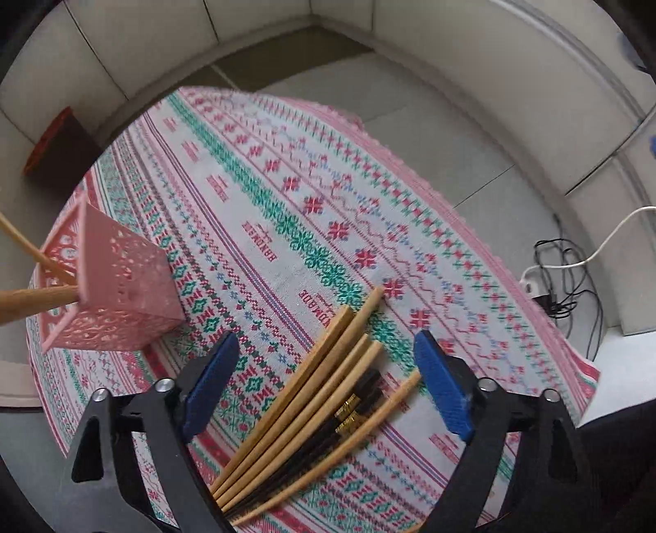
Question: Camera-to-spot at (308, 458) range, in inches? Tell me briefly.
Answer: Approximately 5.7 inches.

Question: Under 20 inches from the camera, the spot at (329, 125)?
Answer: Yes.

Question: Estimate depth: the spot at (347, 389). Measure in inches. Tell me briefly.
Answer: Looks like 6.0 inches.

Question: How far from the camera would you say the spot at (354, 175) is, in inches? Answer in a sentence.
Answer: It's 7.9 inches away.

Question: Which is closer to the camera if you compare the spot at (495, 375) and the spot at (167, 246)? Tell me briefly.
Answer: The spot at (495, 375), I think.

